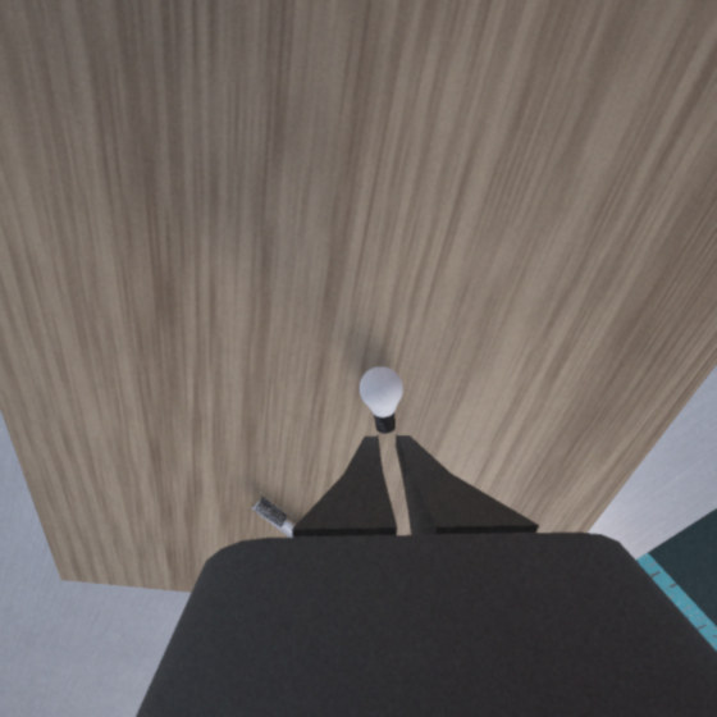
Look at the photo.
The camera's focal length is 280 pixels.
**lateral delta fingertips to the bolt at (273, 515)
[inches] Round it.**
3 inches left

**Is point (257, 364) to the gripper's left or to its right?**
Left

**Are the gripper fingertips closer than 2 inches to the bulb at (382, 396)?**
Yes

**I need to point straight at point (154, 346). How much left/right, how much up/down? [inches] Round it.**
5 inches left, 1 inch up

**Straight-line distance, gripper fingertips to point (9, 393)? [inches] Round it.**
Roughly 9 inches

